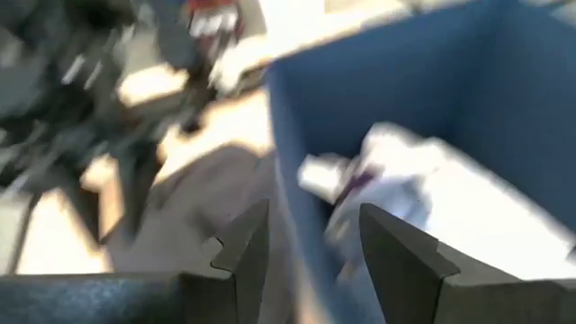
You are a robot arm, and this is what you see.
Input: How far does the camera sit from point (74,42)?
A. 86 cm
B. 24 cm
C. 161 cm
D. 45 cm
Output: B.
Input: Let me know the depth of point (375,114).
A. 172 cm
B. 79 cm
C. 36 cm
Output: C.
Input: camera to point (270,177) distance pls
A. 14 cm
B. 44 cm
C. 25 cm
Output: B.
Input: Figure out whether point (4,231) or point (273,270) is nearer the camera.
A. point (273,270)
B. point (4,231)
Output: A.
Input: In this picture, how far from the camera is point (79,119)?
A. 22 cm
B. 35 cm
Output: A.
Input: If I drew a straight line from point (4,231) to point (375,114), how long would it be?
A. 32 cm
B. 68 cm
C. 47 cm
D. 22 cm
Output: B.
Input: Estimate the camera's range to point (219,89).
A. 18 cm
B. 42 cm
C. 28 cm
D. 63 cm
Output: D.
Input: How long would a straight line from point (79,119) to point (219,89) be?
A. 15 cm
B. 71 cm
C. 42 cm
D. 25 cm
Output: C.
